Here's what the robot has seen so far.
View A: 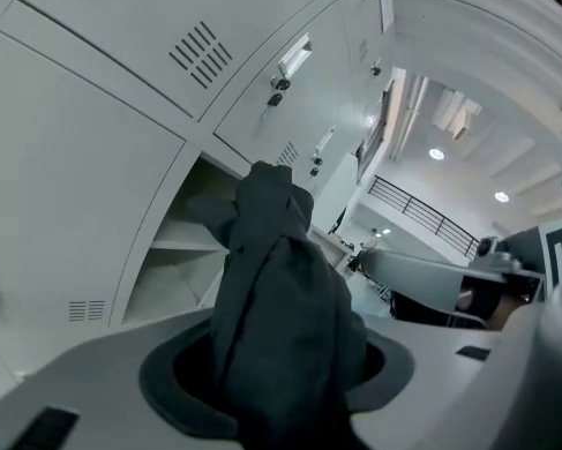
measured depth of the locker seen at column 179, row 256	585 mm
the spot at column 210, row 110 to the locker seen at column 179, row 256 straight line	550 mm
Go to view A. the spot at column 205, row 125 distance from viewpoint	209 mm
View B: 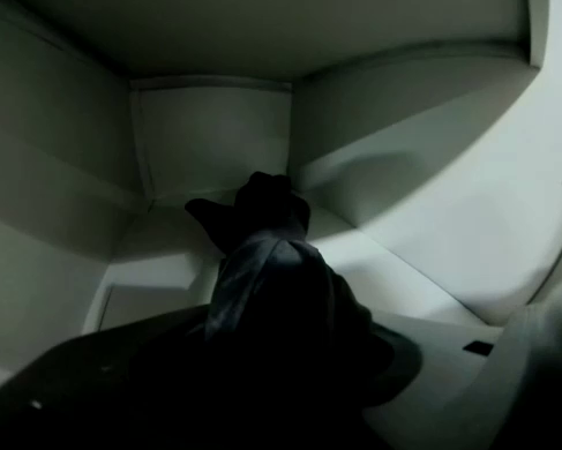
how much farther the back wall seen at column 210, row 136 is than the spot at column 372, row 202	82 mm
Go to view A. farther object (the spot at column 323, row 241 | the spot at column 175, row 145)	The spot at column 323, row 241
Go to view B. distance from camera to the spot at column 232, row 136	290 mm
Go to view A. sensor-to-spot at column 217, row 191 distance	551 mm
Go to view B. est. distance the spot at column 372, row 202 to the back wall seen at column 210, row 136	277 mm
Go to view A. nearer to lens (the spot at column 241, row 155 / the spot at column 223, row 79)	The spot at column 223, row 79
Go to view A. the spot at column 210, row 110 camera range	200 mm
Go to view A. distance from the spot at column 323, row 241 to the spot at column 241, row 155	278 mm
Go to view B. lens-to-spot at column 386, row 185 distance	168 mm
